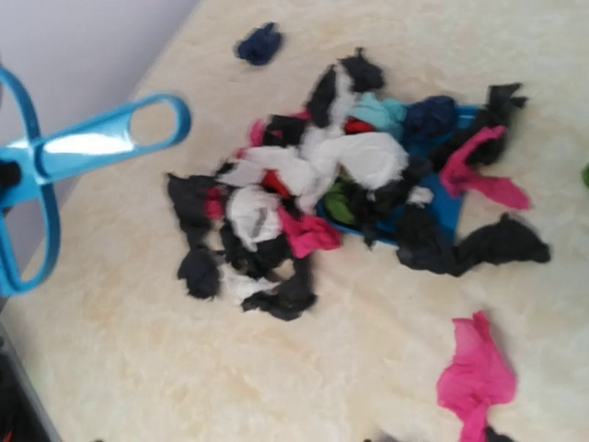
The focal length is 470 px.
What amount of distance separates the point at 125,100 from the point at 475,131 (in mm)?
571

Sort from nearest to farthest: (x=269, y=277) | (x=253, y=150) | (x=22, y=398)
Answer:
(x=253, y=150) → (x=269, y=277) → (x=22, y=398)

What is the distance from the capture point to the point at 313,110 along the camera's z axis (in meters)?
0.388

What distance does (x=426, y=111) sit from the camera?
35.1 cm

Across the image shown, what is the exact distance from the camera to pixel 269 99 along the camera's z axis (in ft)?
1.637

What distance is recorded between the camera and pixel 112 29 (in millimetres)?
659

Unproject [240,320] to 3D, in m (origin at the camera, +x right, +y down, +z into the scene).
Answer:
(-0.042, 0.085, 0.395)

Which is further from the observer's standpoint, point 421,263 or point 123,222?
point 123,222

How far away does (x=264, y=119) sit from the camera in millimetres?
489

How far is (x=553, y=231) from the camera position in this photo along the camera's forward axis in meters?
0.292

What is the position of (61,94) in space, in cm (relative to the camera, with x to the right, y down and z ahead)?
(-33.6, -18.7, 63.6)

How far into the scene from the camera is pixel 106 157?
167mm

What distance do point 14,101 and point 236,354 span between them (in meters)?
0.492

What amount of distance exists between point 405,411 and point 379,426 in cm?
2.1

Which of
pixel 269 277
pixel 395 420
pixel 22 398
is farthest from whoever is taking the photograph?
pixel 22 398

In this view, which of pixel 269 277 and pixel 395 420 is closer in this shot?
pixel 395 420

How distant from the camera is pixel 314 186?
359 millimetres

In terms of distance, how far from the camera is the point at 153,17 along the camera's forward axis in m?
0.699

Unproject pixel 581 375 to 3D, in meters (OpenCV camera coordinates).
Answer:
(0.175, 0.093, 0.248)

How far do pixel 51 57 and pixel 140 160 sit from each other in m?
0.218

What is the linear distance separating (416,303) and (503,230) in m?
0.079

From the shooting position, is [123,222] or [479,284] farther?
[123,222]

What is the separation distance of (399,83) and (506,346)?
25.0cm
